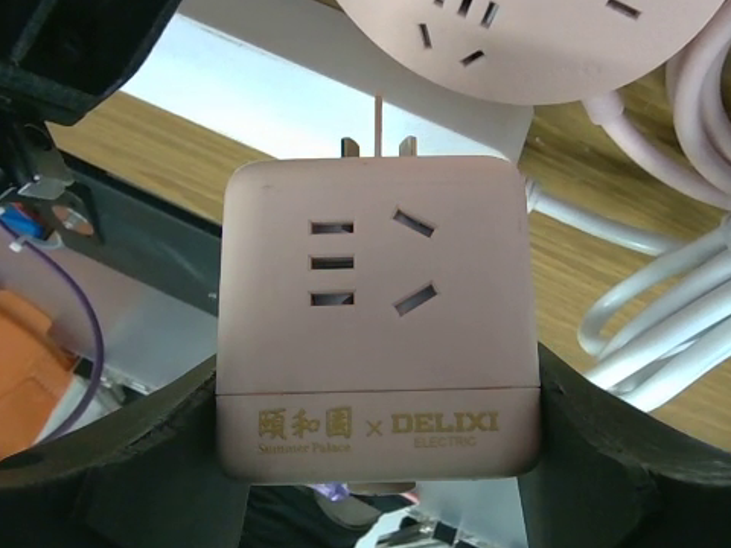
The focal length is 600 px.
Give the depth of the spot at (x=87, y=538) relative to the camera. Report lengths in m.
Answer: 0.069 meters
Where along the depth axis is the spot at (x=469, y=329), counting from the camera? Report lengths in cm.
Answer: 10.9 centimeters
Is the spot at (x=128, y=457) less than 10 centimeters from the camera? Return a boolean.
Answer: true
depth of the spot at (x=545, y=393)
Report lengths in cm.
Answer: 10.4 centimeters
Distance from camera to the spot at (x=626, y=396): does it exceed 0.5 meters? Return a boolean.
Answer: false
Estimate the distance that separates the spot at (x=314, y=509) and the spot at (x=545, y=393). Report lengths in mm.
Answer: 1149 millimeters
